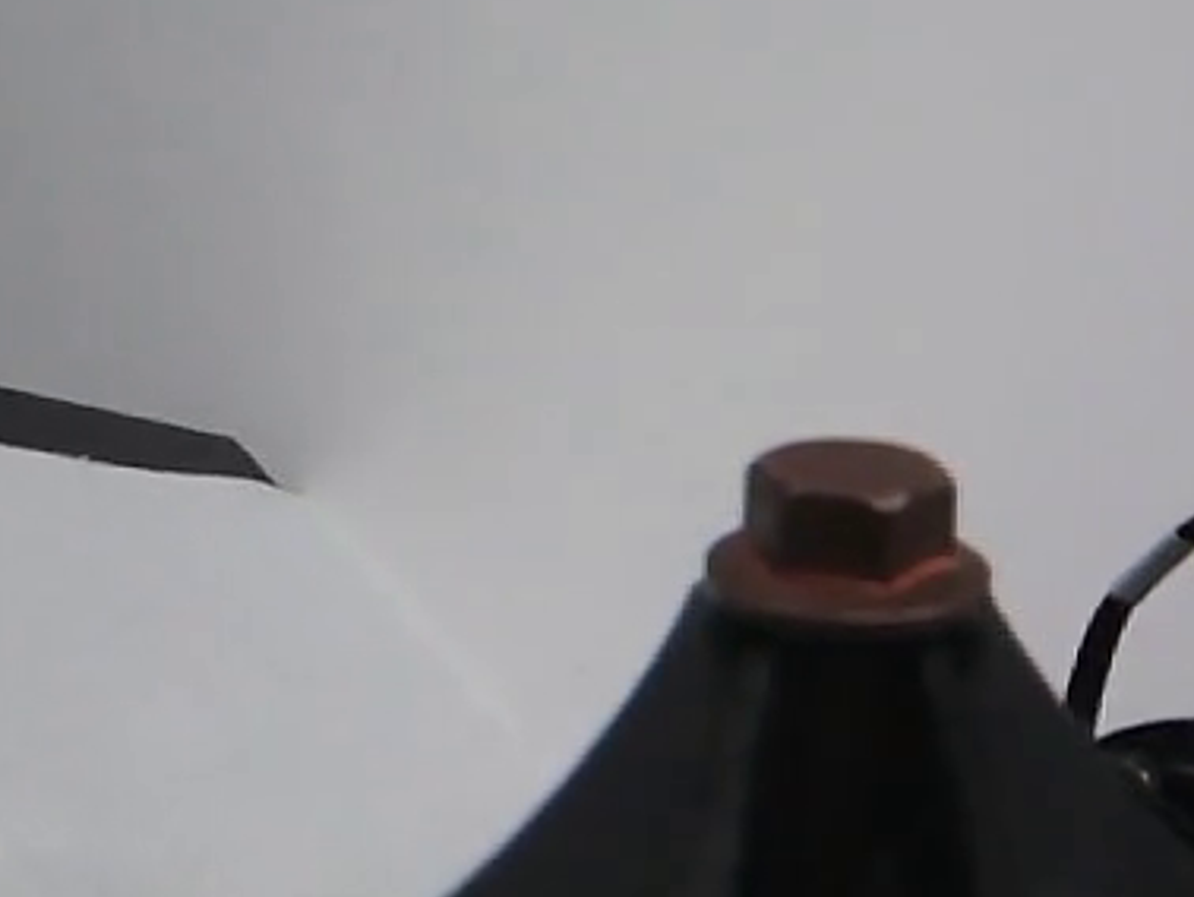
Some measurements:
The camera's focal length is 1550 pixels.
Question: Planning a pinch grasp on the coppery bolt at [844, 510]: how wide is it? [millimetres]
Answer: Around 15 millimetres, I'd say.

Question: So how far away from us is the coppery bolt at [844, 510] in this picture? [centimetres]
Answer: The coppery bolt at [844, 510] sits about 10.4 centimetres away.

